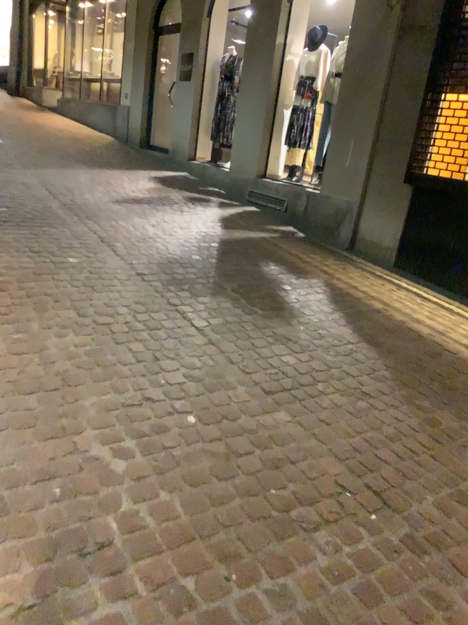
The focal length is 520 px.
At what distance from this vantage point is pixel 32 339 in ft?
8.59

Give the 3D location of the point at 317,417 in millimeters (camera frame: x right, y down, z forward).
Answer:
(396, 528, 2465)

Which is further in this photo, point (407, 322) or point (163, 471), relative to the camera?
point (407, 322)

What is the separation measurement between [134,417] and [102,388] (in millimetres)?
249

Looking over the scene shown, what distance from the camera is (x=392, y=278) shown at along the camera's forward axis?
4934 millimetres

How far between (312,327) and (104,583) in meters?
2.29

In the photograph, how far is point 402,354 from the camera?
333 cm

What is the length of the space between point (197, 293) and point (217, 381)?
3.80ft

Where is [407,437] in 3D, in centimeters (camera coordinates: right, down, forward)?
(82, 62, 244)

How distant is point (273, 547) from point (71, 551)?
0.63 meters

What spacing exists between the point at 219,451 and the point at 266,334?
123cm

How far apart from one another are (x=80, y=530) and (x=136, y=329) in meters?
1.44

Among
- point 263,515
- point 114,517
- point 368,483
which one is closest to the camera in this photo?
point 114,517

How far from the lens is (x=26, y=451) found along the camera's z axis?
1.88 meters

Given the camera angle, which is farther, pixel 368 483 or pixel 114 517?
pixel 368 483

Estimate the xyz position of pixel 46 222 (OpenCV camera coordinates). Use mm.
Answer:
(-1607, -717, 4484)

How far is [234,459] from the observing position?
207 cm

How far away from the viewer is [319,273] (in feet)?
15.0

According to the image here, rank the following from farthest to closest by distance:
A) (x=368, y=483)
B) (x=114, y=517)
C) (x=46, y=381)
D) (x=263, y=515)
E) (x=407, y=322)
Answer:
1. (x=407, y=322)
2. (x=46, y=381)
3. (x=368, y=483)
4. (x=263, y=515)
5. (x=114, y=517)

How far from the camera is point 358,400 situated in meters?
2.68

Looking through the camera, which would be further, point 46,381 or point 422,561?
point 46,381

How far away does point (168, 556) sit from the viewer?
1579 millimetres

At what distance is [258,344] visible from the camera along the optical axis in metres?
3.08
